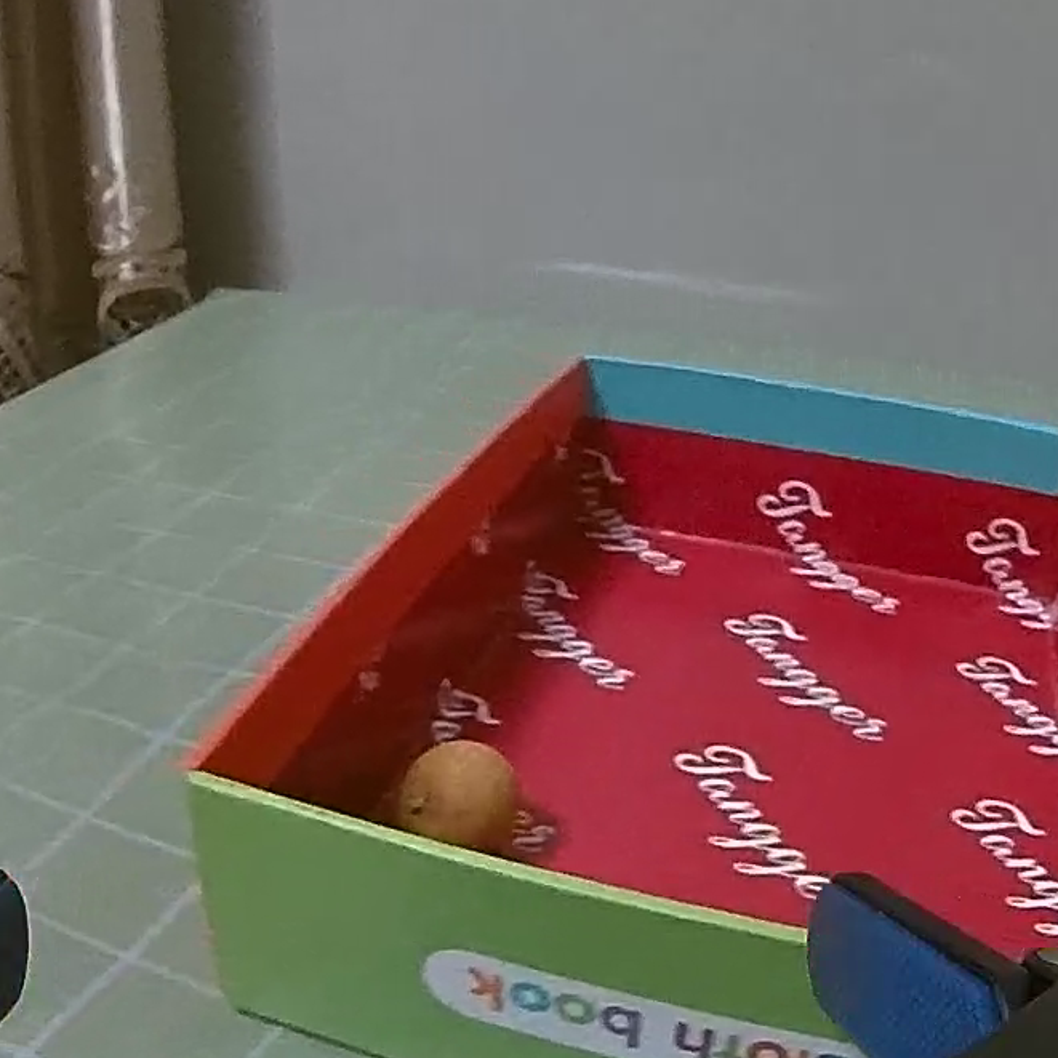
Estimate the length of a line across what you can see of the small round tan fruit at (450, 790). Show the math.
True span ≈ 2.4 cm
Opposite edges: (400, 781), (518, 804)
Span in the image = sqrt((518 - 400)^2 + (804 - 781)^2) = 120 px
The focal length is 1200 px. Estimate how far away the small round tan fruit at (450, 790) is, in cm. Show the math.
Depth = focal length * true span / span in the image = 1200 * 2.4 / 120 = 24.0 cm
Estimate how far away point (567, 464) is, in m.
0.372
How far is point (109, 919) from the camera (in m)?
0.238
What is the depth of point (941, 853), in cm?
24.7
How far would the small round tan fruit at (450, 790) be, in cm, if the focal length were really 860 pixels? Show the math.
Depth = focal length * true span / span in the image = 860 * 2.4 / 120 = 17.2 cm
